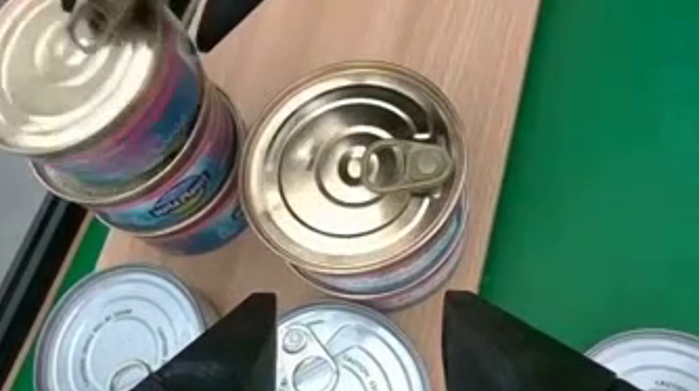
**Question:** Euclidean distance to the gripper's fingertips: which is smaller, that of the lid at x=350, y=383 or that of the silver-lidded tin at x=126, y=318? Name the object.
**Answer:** lid

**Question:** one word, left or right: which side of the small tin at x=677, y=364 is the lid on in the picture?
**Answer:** left

